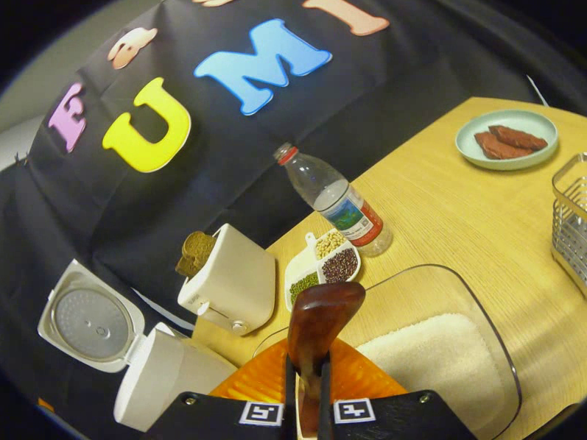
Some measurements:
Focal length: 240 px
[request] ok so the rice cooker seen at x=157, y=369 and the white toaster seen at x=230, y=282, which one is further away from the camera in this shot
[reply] The white toaster.
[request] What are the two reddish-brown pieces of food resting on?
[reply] They are resting on a pale green plate.
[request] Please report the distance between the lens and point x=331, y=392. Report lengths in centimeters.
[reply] Approximately 7.0 cm.
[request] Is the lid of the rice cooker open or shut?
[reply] Open
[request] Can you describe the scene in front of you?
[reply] A light wooden table holds a plastic bottle, a white toaster with bread in it, a divided dish of beans and grains, a clear container of white grains, a plate of reddish-brown food and a metal basket. A white rice cooker stands off to the left, and colourful letters hang on a black backdrop behind. A dark reddish-brown wooden utensil is in front of your gripper.
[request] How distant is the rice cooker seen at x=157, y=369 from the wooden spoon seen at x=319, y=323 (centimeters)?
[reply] Approximately 27.2 cm.
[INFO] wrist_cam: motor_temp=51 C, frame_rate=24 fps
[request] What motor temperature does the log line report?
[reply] The log line reports a motor temperature of 51 C.
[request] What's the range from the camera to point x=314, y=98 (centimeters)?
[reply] Approximately 62.5 cm.
